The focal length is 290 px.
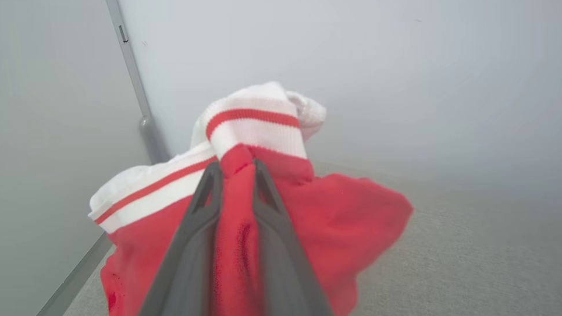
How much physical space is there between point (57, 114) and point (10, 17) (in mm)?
160

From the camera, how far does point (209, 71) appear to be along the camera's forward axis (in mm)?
586

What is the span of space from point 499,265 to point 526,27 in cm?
32.6

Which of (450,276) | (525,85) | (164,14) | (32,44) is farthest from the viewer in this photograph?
(164,14)

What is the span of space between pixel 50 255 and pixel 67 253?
0.119ft

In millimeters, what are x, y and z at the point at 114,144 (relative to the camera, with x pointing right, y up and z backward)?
(-367, 30, -586)

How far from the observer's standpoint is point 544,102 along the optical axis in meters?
0.46

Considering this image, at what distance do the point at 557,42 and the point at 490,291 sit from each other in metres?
0.36

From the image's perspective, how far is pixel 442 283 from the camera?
0.980 ft

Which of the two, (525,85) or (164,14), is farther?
(164,14)

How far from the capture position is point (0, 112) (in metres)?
0.35

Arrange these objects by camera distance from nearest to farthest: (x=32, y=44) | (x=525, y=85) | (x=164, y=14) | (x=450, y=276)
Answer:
(x=450, y=276) < (x=32, y=44) < (x=525, y=85) < (x=164, y=14)

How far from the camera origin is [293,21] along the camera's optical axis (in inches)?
18.91

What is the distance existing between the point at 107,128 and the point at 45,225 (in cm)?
21.6

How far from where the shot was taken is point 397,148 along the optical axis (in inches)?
22.85

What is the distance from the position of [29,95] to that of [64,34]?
120 millimetres

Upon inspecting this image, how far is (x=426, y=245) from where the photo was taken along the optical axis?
0.34 metres

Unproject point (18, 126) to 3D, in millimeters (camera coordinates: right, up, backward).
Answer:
(-397, 47, -378)

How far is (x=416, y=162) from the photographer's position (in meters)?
0.59

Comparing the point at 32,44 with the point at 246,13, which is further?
the point at 246,13

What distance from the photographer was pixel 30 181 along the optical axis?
0.41 metres

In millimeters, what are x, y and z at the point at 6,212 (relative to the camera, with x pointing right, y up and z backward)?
(-421, -85, -383)

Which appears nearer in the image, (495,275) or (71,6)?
(495,275)
